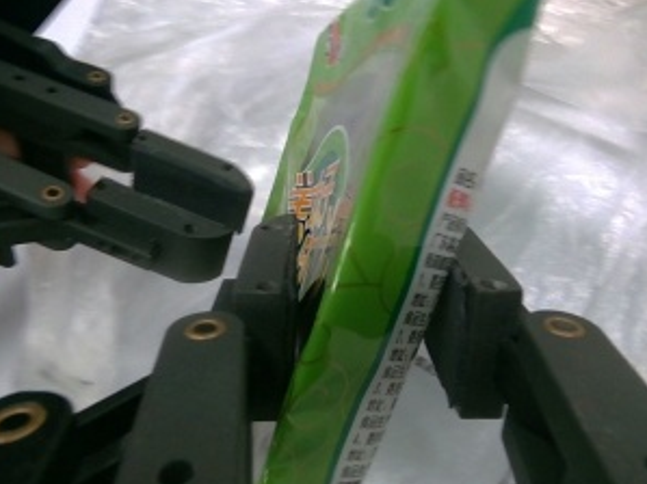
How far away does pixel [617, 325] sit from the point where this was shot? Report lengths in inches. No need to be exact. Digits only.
5
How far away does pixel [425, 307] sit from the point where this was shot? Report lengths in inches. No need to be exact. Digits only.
3
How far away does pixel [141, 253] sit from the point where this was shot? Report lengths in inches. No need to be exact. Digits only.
5
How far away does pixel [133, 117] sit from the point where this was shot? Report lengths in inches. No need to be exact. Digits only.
6
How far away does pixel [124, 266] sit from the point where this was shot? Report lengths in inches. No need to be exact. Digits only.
9
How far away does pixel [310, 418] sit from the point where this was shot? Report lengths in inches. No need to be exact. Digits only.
3
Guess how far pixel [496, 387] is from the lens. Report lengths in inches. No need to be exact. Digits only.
3
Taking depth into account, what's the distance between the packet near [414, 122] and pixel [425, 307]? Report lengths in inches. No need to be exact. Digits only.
1
